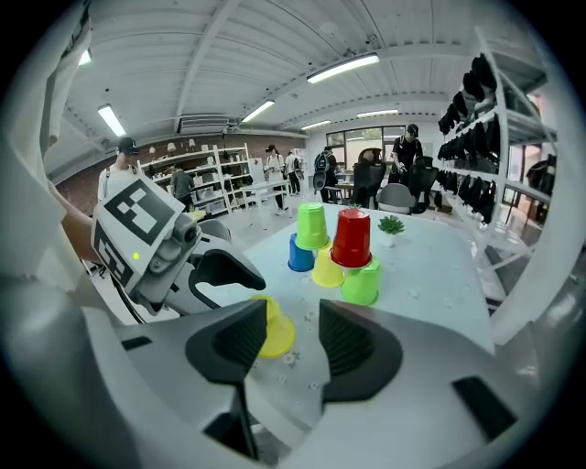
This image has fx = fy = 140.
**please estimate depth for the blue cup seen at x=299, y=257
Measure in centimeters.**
Somewhere near 30.6 centimeters.

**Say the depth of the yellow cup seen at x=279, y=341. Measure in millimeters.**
Maybe 156 millimeters.

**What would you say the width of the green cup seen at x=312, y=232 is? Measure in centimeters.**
Around 5.1 centimeters across.

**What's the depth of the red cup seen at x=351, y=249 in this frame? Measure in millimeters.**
Somewhere near 192 millimeters.

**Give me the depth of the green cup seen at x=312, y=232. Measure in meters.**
0.247 meters from the camera.

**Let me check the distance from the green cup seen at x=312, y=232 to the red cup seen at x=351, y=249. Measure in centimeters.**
Looks like 7.8 centimeters.

